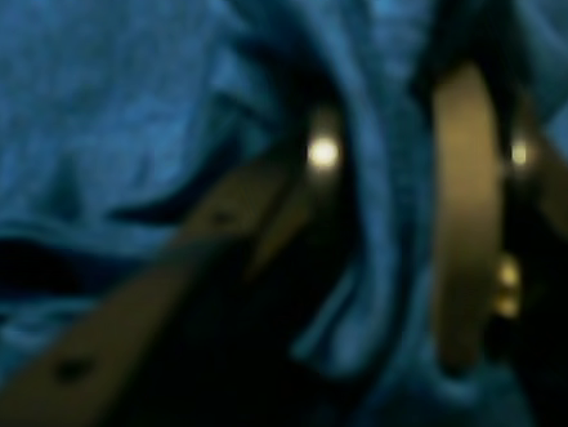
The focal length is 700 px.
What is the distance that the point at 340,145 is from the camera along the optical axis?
0.100 metres

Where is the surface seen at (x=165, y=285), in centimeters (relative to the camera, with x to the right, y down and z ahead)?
(-1.2, 0.7, 8.0)

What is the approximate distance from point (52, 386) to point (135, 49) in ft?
0.389

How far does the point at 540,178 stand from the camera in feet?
0.290

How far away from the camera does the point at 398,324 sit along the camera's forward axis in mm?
103

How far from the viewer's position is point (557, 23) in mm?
173

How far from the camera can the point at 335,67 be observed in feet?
0.326

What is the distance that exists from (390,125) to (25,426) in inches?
2.32

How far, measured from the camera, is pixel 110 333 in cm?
7.4

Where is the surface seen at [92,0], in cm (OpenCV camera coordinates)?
(-4.4, -5.1, 17.2)

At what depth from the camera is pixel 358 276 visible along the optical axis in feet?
0.337

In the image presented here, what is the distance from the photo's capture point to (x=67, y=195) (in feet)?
0.552

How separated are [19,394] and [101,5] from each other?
124mm

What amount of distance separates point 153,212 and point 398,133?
7.2cm

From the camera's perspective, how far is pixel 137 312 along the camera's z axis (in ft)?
0.250

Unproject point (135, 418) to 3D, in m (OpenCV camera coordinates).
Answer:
(-0.012, 0.018, 0.067)
